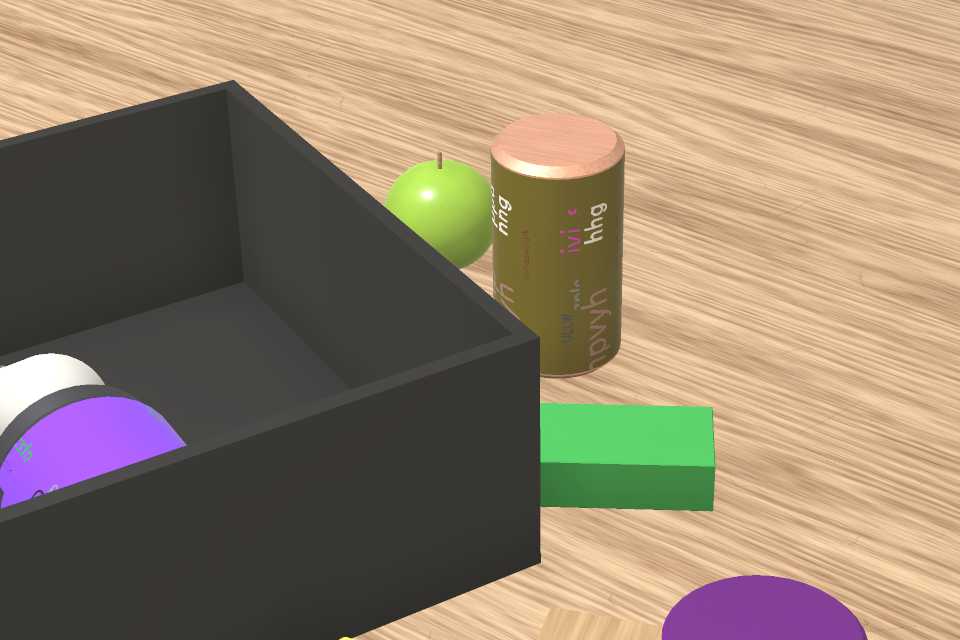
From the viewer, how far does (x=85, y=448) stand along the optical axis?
33.17 inches

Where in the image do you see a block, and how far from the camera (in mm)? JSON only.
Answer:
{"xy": [627, 456], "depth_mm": 938}

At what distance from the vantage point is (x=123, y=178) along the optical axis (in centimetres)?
105.4

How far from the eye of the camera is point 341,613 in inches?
34.02

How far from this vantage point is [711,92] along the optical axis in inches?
52.06

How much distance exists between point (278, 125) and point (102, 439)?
23.8 cm

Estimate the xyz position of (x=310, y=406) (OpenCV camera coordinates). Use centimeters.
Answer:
(-6.7, 3.4, 81.1)

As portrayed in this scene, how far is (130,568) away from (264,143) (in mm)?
308

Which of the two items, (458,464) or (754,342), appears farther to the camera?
(754,342)

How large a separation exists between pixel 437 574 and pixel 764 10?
0.68m

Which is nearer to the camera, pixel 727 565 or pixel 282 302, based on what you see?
pixel 727 565

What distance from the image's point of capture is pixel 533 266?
3.296ft

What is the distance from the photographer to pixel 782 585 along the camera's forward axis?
2.386ft

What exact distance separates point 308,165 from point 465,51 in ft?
1.34

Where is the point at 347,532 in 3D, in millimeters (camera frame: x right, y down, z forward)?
(-55, 88, 845)

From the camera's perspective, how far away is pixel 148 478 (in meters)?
0.78

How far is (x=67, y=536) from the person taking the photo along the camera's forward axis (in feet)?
2.53

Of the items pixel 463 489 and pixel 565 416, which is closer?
pixel 463 489
